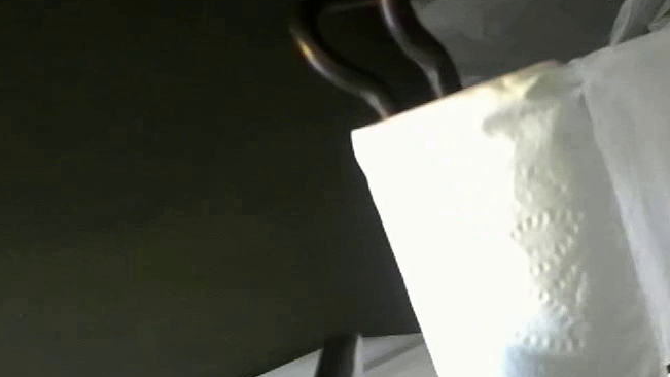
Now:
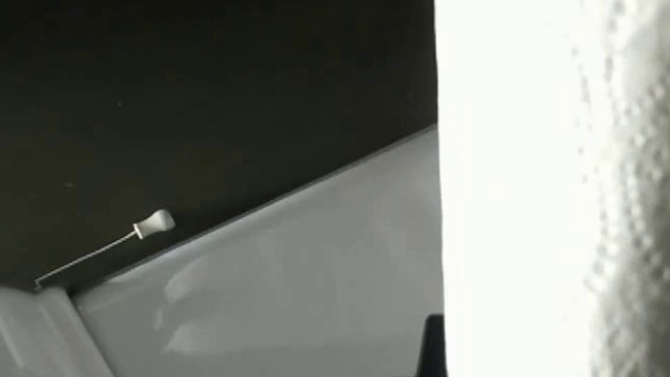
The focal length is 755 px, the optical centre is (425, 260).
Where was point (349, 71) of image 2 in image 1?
[249, 296]
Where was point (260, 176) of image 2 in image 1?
out of view
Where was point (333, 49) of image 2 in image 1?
[237, 275]
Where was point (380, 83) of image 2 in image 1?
[276, 308]
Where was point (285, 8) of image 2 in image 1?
[197, 236]
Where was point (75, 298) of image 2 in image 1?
out of view
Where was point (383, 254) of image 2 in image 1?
out of view
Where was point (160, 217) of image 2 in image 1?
out of view
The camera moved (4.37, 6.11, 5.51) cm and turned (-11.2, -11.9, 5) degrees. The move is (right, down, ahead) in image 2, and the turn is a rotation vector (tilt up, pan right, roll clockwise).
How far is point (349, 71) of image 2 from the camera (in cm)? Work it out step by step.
Same point in image 1: (249, 296)
Lens distortion: small
With the camera's turn undone = (249, 296) rotated by (11.2, 11.9, -5) degrees = (406, 156)
Disparity in y = 156 - 71 = 85 px
Pixels from centre = 156 - 260 = -104 px
Depth = (focal length * move down - pixels from centre * move ahead) / disparity = (755 * 6.11 - (-104) * 5.51) / 85 = (4613.05 - (-573.04)) / 85 = 5186.09 / 85 = 61.0 cm
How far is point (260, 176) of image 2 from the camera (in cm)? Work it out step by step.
Same point in image 1: out of view, so can't triangulate
Estimated depth: about 57.9 cm
